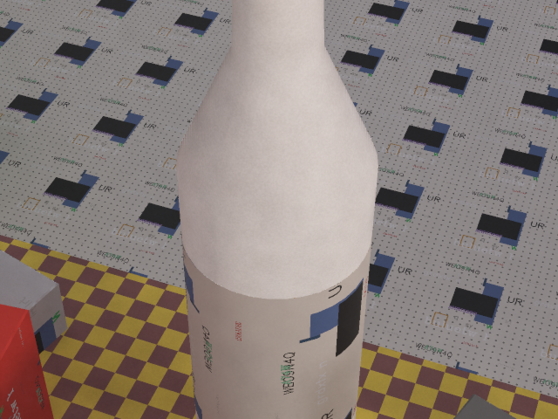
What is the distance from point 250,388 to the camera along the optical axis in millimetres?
457

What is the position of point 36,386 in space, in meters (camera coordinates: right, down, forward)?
(-0.113, 0.082, 0.516)

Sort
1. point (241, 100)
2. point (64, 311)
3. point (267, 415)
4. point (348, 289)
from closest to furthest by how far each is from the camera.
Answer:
point (241, 100)
point (348, 289)
point (267, 415)
point (64, 311)

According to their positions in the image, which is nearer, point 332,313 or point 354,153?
point 354,153

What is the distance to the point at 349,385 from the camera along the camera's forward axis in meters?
0.48

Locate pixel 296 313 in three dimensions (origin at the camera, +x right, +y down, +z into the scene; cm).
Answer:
(0.7, 4.0, 42.4)

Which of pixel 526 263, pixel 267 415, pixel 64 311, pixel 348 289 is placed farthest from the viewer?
pixel 526 263

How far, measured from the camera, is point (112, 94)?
2.24 metres

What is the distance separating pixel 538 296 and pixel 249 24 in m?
1.58

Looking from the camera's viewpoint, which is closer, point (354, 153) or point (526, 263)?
point (354, 153)

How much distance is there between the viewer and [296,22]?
1.176 feet

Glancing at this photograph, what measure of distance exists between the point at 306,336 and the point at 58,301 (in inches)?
7.56

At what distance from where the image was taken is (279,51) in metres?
0.36

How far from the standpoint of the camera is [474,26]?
242.0cm

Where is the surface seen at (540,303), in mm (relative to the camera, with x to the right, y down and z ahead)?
(435, 156, 1853)

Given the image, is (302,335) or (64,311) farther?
(64,311)

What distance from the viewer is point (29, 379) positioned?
0.51 metres

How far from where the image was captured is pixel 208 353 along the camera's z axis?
1.505ft

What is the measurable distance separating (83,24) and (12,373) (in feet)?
6.60

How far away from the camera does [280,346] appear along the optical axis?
43.6 centimetres

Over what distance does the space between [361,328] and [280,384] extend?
0.140ft

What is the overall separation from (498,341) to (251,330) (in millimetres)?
1420

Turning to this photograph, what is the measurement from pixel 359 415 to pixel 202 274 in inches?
6.72
